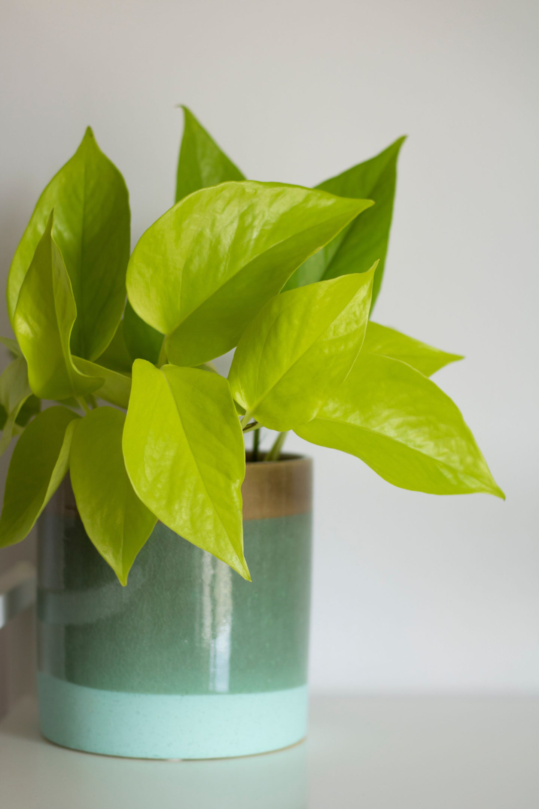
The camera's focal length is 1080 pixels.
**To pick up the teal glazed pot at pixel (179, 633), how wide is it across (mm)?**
138mm

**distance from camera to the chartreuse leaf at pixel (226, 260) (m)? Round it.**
0.44m

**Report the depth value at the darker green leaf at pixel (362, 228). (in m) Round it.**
0.53m

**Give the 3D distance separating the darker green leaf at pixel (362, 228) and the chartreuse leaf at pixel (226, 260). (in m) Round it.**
0.11m

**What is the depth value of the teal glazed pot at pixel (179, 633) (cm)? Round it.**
49cm

